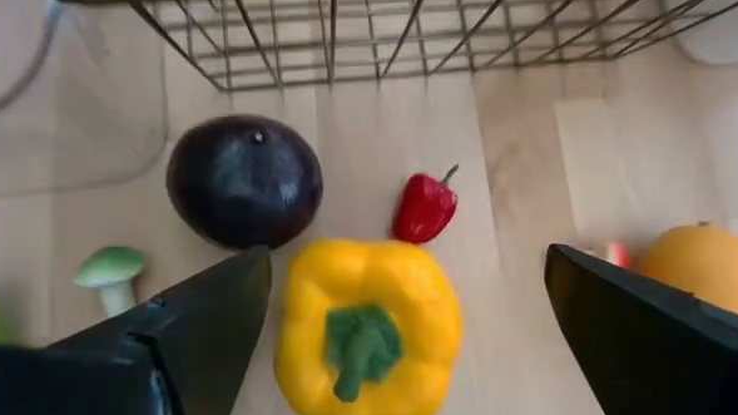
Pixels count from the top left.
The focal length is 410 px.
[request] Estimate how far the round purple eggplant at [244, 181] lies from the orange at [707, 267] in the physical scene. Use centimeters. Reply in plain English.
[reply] Going straight from the orange at [707, 267] to the round purple eggplant at [244, 181] covers 21.3cm.
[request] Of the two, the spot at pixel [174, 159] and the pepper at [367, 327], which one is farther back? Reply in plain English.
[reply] Between the spot at pixel [174, 159] and the pepper at [367, 327], the greater distance from the camera belongs to the spot at pixel [174, 159].
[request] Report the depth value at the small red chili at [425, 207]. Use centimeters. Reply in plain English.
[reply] From the viewpoint of this photo, the small red chili at [425, 207] is 20.1cm away.
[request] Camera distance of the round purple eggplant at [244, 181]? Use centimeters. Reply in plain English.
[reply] Along the camera's viewing axis, the round purple eggplant at [244, 181] is 16.7cm out.
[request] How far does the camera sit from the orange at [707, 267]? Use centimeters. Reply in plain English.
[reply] Relative to the camera, the orange at [707, 267] sits at a depth of 18.9cm.
